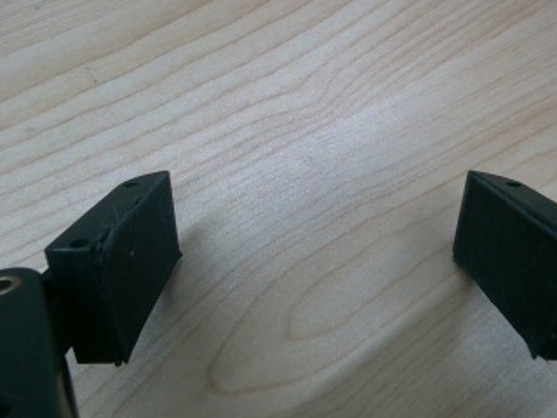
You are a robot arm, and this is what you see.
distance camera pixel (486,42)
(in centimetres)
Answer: 13.2 cm
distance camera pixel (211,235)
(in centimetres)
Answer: 10.4 cm
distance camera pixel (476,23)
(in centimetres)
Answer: 13.7 cm
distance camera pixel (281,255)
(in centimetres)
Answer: 10.2 cm
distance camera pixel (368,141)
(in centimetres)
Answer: 11.6 cm
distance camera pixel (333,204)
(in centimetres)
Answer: 10.7 cm
